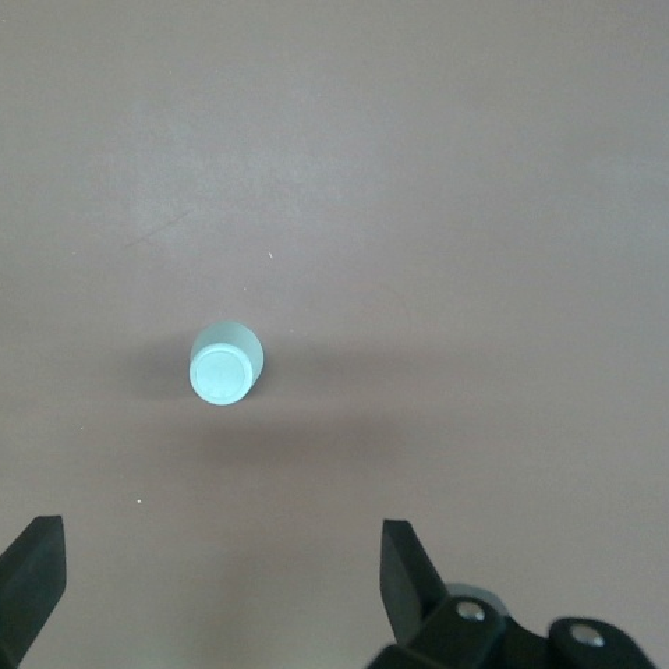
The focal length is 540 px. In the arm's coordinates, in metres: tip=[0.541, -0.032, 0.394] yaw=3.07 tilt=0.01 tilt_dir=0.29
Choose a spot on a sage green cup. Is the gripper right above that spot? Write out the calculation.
Sage green cup: pixel (226, 365)
Going straight down, the gripper lands at: (251, 360)
Error right in the image ≈ -0.022 m
Error up in the image ≈ -0.003 m
Image right, in the arm's axes = (cos(yaw), sin(yaw)) = (cos(3.07), sin(3.07)) = (-0.997, 0.072)
Image up, in the arm's axes = (-sin(yaw), cos(yaw)) = (-0.072, -0.997)
Move = error right · image right + error up · image up = -0.022 · (-0.997, 0.072) + (-0.003) · (-0.072, -0.997) = (0.022, 0.001) m
Goal = tip + move = (0.541, -0.032) + (0.022, 0.001) = (0.563, -0.031) m
Length of the move = √(0.022² + 0.001²) = 0.022 m
Lined up (within 0.02 m)? 0.022 ≥ 0.02, so no
